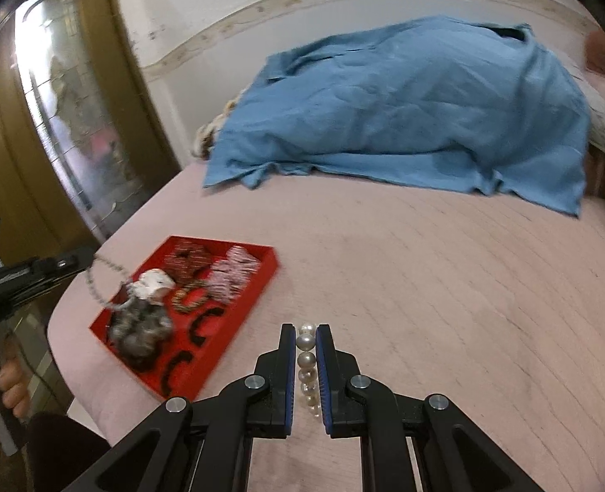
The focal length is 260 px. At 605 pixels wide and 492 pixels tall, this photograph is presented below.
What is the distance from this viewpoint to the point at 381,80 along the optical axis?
1.427 ft

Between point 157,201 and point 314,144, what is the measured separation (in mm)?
532

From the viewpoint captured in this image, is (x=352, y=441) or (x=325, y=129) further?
(x=325, y=129)

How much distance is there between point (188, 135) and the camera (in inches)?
46.30

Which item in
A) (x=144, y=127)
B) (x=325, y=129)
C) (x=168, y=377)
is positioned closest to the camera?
(x=168, y=377)

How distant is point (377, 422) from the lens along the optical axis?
5.6 cm

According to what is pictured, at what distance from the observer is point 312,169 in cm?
60.4

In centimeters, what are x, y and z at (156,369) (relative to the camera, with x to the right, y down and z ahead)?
(-18.2, 14.9, 25.1)

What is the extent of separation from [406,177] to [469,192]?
133 mm

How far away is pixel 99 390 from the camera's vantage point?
0.772 ft

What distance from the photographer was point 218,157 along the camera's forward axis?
26.79 inches

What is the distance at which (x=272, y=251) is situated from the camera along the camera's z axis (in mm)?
337

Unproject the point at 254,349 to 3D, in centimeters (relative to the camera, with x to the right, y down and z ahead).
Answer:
(-5.2, 11.3, 26.1)

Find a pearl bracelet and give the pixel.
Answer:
[306, 359]

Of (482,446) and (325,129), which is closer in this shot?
(482,446)

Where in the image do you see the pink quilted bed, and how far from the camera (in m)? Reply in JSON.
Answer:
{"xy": [451, 290], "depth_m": 0.263}

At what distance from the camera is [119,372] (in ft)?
0.835

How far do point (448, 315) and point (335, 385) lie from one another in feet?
0.733

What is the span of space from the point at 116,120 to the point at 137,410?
47.53 inches
